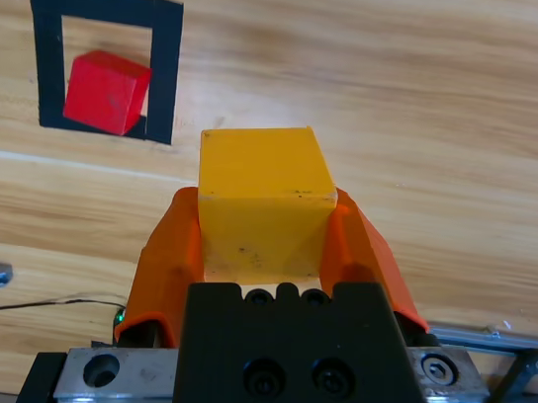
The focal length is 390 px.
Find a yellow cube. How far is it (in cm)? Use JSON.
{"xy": [268, 196], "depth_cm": 11.7}
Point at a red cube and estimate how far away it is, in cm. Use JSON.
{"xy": [108, 87], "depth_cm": 24.2}
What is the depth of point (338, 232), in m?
0.114
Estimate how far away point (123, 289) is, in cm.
36.6
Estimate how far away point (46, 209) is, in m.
0.329
